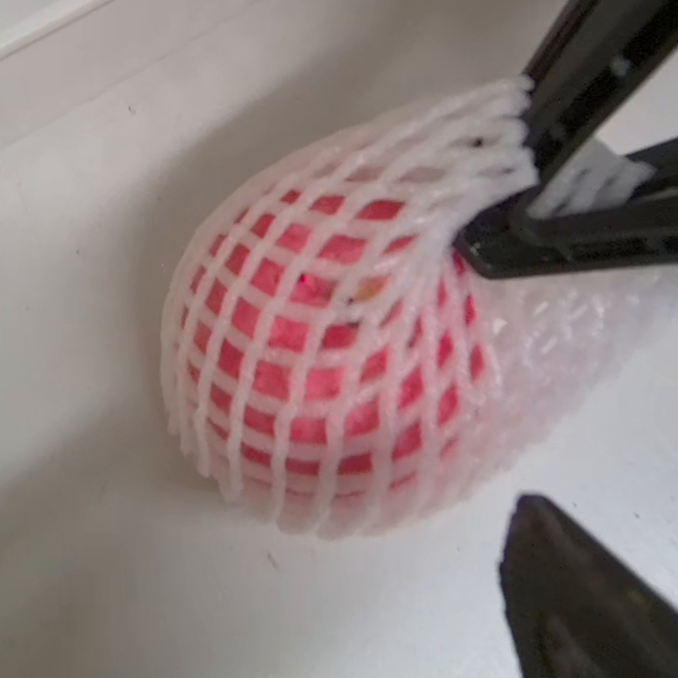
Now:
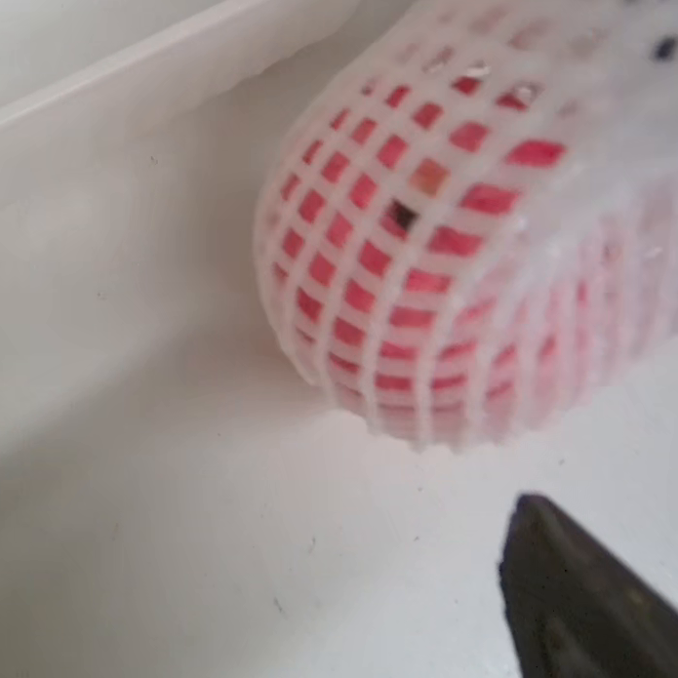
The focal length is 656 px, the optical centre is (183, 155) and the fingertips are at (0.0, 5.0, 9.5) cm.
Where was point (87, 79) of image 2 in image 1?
[50, 18]
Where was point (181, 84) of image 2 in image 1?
[155, 23]
